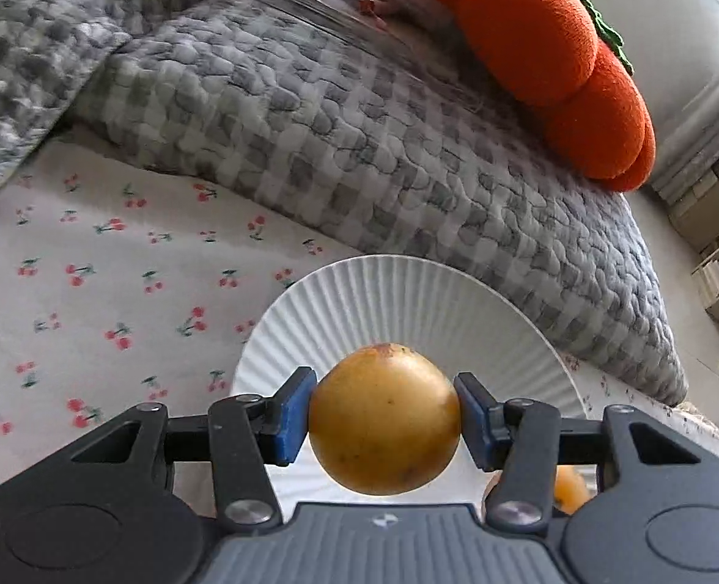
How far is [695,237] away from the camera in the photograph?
1880 mm

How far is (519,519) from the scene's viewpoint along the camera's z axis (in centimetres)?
5.9

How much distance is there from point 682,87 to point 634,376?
7.056ft

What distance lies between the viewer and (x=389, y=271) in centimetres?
25.3

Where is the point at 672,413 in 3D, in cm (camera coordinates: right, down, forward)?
(31.4, 12.7, 37.1)

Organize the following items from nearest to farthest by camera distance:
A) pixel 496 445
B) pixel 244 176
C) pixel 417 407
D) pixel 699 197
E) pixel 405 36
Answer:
pixel 496 445
pixel 417 407
pixel 244 176
pixel 405 36
pixel 699 197

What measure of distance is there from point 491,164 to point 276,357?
0.23 metres

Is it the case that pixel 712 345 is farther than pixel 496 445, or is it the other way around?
pixel 712 345

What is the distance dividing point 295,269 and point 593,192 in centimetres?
31.1

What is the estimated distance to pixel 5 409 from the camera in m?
0.16

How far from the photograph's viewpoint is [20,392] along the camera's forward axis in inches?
6.55

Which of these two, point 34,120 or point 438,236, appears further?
point 438,236

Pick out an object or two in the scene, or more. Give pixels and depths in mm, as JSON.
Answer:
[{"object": "cherry-print sheet", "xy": [62, 285], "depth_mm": 203}, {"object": "white ribbed plate", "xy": [398, 297], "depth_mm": 255}, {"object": "yellow-orange round fruit", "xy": [384, 423], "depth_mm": 115}, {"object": "orange pumpkin cushion", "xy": [539, 53], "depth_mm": 304}, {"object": "grey checked quilt", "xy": [337, 114], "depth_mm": 279}]

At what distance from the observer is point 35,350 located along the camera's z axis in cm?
18.0

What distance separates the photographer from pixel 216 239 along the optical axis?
0.860 ft

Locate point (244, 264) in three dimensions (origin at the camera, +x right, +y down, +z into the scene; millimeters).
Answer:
(-66, -16, 258)

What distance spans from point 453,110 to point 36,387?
353mm

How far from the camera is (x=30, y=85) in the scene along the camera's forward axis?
19.9 centimetres
